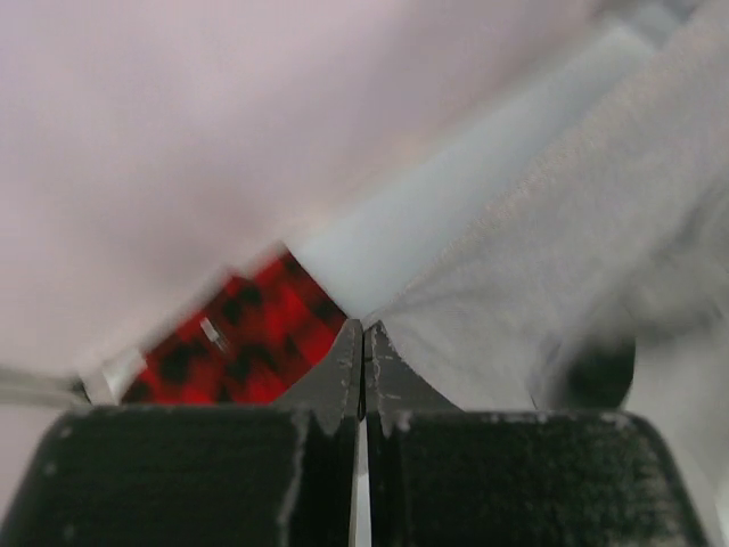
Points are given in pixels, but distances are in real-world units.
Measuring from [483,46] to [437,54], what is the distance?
0.264ft

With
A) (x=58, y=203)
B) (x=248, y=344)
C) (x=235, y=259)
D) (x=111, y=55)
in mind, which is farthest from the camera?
(x=235, y=259)

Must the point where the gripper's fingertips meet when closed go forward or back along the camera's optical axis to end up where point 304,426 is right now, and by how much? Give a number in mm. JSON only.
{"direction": "back", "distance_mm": 112}

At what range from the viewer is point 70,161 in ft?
1.176

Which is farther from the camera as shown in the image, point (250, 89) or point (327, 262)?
point (327, 262)

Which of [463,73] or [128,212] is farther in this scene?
[463,73]

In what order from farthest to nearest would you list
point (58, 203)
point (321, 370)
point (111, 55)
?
point (58, 203)
point (111, 55)
point (321, 370)

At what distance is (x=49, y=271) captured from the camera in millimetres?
431

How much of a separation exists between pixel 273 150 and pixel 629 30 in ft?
1.717

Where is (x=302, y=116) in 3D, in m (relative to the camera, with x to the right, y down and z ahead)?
(-0.070, -0.171, 0.474)

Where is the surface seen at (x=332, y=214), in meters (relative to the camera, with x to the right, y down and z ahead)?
(-0.048, -0.081, 0.583)

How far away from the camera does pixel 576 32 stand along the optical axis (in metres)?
0.626

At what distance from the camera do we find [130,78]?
33.7 centimetres

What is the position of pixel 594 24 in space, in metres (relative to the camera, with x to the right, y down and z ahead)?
(0.320, -0.358, 0.625)

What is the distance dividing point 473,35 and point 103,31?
16.05 inches

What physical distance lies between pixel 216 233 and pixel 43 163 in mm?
205

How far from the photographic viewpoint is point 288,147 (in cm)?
49.7

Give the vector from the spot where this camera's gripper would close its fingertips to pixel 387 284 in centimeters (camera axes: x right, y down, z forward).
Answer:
(2.5, -0.9, 38.6)

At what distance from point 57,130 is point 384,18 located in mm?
310

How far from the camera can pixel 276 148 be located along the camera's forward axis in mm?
488

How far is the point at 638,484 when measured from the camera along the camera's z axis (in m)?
0.031

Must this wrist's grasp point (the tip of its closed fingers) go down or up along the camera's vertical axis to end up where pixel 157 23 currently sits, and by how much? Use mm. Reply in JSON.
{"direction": "up", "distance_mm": 201}

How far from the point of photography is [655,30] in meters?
0.604

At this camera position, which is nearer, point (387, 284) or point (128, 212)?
point (128, 212)

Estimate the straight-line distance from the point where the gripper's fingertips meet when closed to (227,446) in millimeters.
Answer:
117

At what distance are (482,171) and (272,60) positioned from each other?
293 mm

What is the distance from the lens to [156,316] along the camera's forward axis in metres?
0.573
